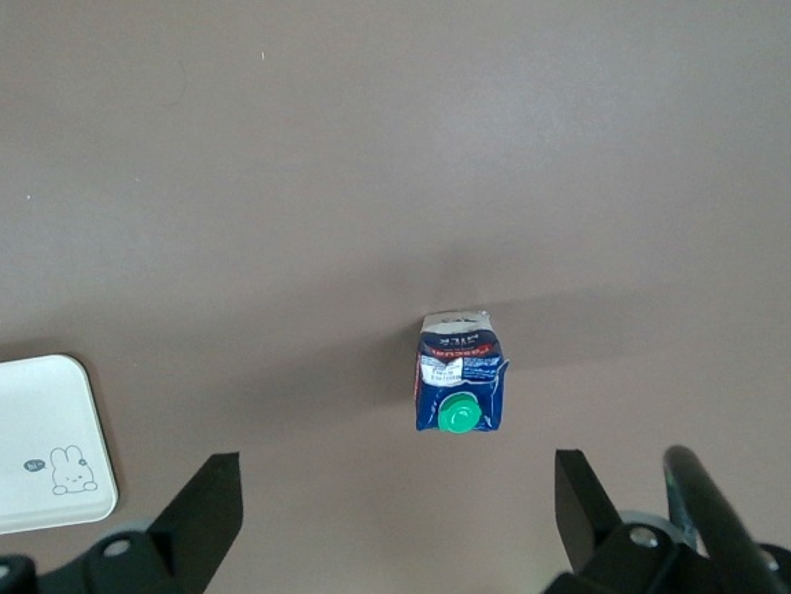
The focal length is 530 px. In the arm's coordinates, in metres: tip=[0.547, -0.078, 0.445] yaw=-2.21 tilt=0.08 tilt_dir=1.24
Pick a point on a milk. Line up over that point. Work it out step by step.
Milk: at (460, 373)
Where the gripper would land: (449, 263)
Error right in the image ≈ 0.016 m
Error up in the image ≈ -0.059 m
Image right, in the arm's axes = (cos(yaw), sin(yaw)) = (cos(-2.21), sin(-2.21)) = (-0.597, -0.803)
Image up, in the arm's axes = (-sin(yaw), cos(yaw)) = (0.803, -0.597)
Move = error right × image right + error up × image up = 0.016 × (-0.597, -0.803) + (-0.059) × (0.803, -0.597) = (-0.057, 0.022) m
Target = tip + move = (0.547, -0.078) + (-0.057, 0.022) = (0.490, -0.056) m
Length of the move = √((-0.057)² + 0.022²) = 0.061 m
Already lined up (within 0.02 m)? 0.061 ≥ 0.02, so no
